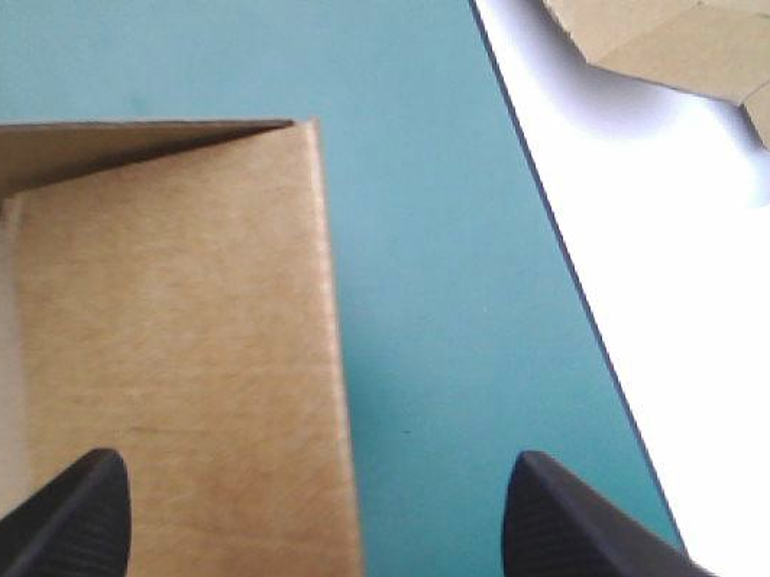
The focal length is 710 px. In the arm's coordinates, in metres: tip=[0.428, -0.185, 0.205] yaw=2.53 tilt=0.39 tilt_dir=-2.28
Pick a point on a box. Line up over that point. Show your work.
Box: pixel (702, 46)
Spot straight below the gripper: (297, 423)
Error right in the image ≈ 0.177 m
Error up in the image ≈ 0.156 m
Image right, in the arm's axes = (cos(yaw), sin(yaw)) = (cos(2.53), sin(2.53)) = (-0.819, 0.574)
Image up, in the arm's axes = (-sin(yaw), cos(yaw)) = (-0.574, -0.819)
Move = error right × image right + error up × image up = 0.177 × (-0.819, 0.574) + 0.156 × (-0.574, -0.819) = (-0.235, -0.026) m
New position = tip + move = (0.428, -0.185) + (-0.235, -0.026) = (0.193, -0.211) m
Length of the move = √((-0.235)² + (-0.026)²) = 0.236 m
Already lined up (within 0.02 m)? 0.236 ≥ 0.02, so no
